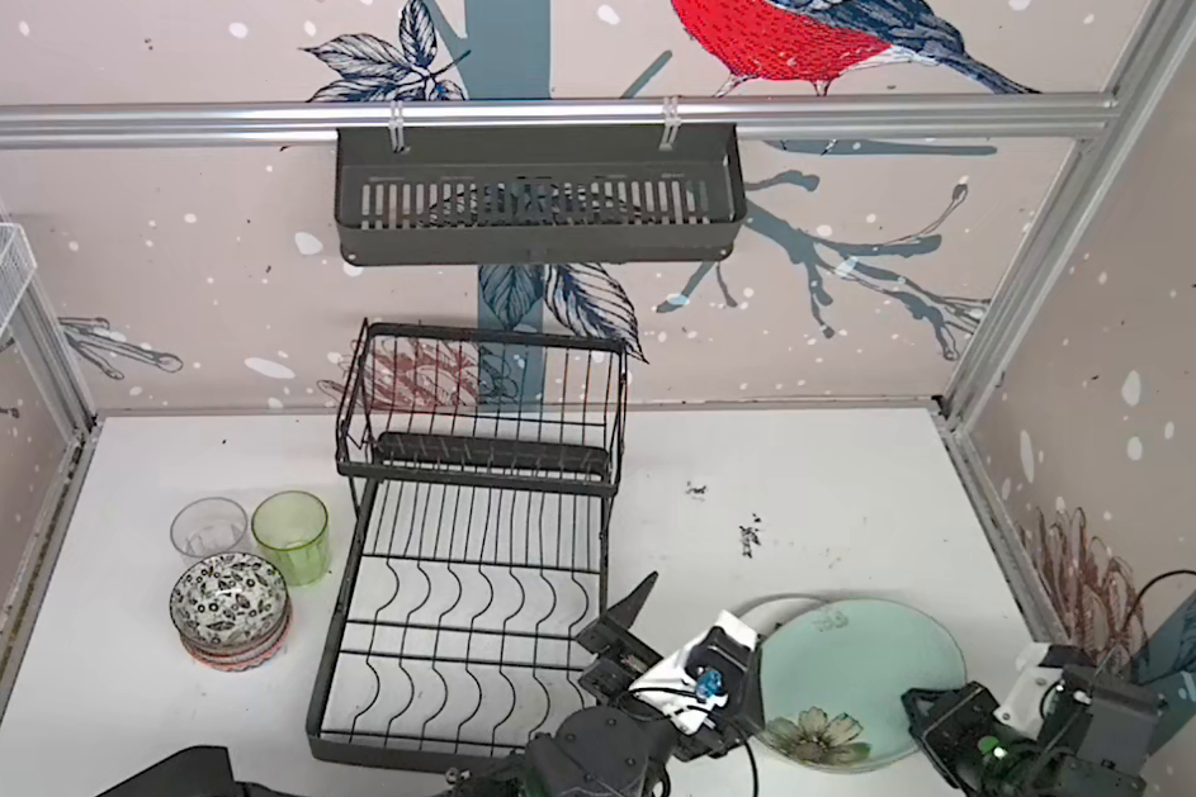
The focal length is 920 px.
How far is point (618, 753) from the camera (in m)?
0.555
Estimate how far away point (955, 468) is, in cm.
117.3
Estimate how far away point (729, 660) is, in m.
0.577
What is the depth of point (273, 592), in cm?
97.7
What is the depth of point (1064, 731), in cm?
63.0
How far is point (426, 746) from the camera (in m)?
0.899
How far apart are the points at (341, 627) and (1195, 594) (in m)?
0.821
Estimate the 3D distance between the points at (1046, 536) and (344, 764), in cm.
85.5
